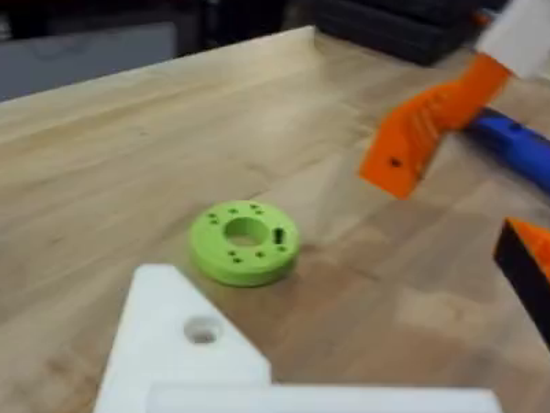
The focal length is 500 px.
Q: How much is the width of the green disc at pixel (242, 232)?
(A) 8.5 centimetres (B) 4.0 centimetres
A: A
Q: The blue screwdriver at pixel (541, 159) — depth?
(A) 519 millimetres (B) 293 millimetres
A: A
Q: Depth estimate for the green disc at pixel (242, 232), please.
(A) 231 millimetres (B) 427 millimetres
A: B
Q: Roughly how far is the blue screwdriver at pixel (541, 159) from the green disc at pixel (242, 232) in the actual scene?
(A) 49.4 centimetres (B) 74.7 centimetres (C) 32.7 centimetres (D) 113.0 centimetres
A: C
